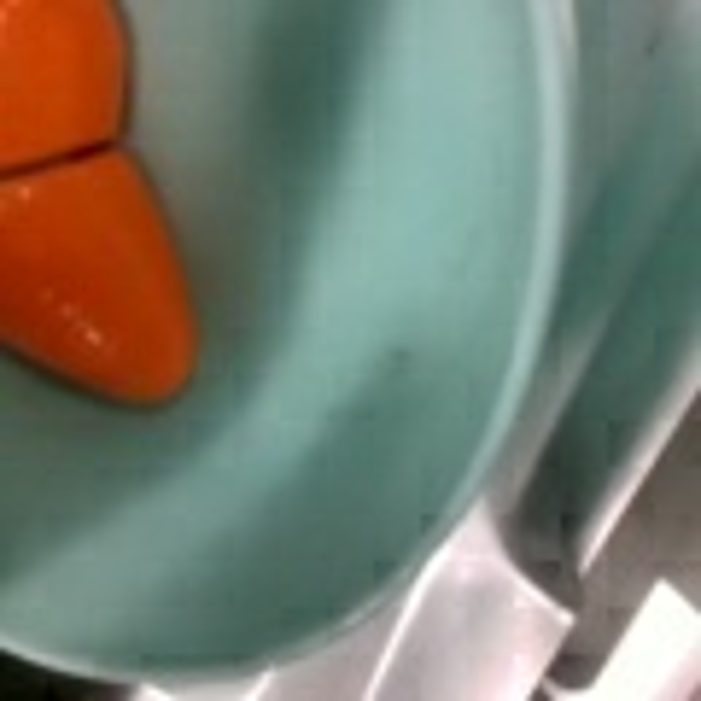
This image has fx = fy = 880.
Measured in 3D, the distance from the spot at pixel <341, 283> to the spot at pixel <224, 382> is 2.6 centimetres.
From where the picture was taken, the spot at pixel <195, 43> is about 13.2 centimetres away.
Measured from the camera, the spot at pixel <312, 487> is 12.1 centimetres away.
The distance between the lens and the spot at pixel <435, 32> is 10.9 centimetres.
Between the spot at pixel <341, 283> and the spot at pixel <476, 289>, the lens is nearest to the spot at pixel <476, 289>.
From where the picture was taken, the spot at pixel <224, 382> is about 14.3 centimetres away.
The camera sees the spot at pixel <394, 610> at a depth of 15.1 centimetres.
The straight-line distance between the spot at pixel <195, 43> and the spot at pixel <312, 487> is 6.8 centimetres.
